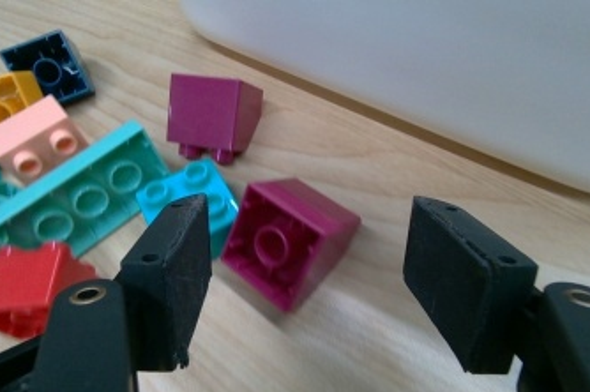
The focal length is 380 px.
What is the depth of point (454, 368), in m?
0.12
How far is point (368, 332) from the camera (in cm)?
12.6
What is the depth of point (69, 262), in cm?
12.4
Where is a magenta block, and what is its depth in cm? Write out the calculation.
Position in the image: (212, 103)
Edges: (211, 151), (217, 78)
Size in pixels = √((217 - 211)² + (151 - 78)²) = 73 px
Actual size ≈ 3.0 cm
Depth = focal length × actual size / size in pixels = 380 × 3.0 / 73 = 15.6 cm
